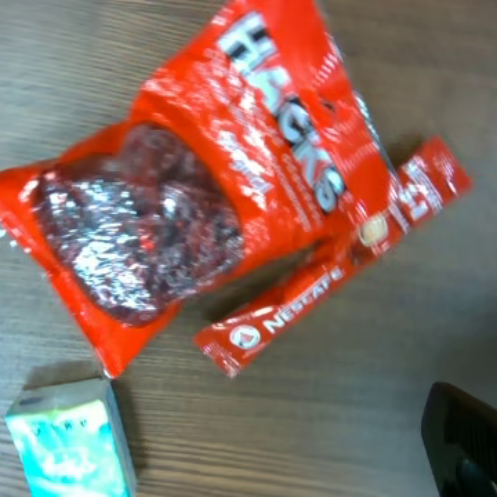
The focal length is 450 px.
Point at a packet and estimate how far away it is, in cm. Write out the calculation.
Pixel: (238, 174)
Edge pixels: (55, 287), (350, 84)
Size in the image = √((350 − 55)² + (287 − 84)²) = 358 px
Actual size ≈ 15.4 cm
Distance = focal length × actual size / size in the image = 450 × 15.4 / 358 = 19.4 cm
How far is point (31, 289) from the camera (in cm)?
23.0
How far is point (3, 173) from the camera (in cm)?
19.2
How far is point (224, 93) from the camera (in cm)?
18.1
